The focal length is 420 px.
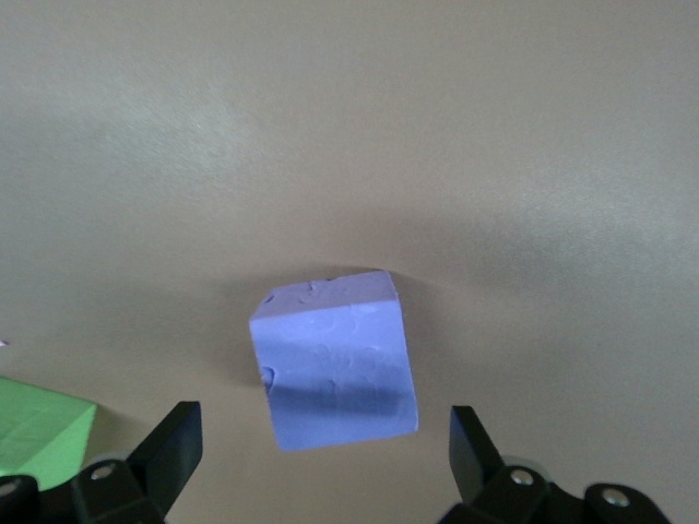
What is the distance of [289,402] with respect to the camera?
0.172m

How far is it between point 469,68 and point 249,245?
0.139m

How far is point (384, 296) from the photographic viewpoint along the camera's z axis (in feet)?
0.564

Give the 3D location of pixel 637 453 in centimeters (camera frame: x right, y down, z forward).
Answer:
(16.4, 10.8, 24.2)

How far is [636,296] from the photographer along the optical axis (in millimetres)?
226

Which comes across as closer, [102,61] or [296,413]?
[296,413]

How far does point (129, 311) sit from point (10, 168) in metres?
0.090

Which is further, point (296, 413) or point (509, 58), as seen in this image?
point (509, 58)

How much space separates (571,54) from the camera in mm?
204

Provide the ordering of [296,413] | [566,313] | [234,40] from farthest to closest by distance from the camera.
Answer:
[566,313] → [234,40] → [296,413]

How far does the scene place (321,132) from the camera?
20.8 cm

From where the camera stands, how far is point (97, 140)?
207 mm

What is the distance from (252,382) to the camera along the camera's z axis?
23.0 cm

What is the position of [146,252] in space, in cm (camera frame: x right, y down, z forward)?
(-10.6, -0.7, 21.7)

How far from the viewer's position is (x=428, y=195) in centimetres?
21.5

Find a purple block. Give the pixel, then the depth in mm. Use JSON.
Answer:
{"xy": [335, 364], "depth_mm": 169}

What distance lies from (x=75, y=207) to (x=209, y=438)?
141 millimetres
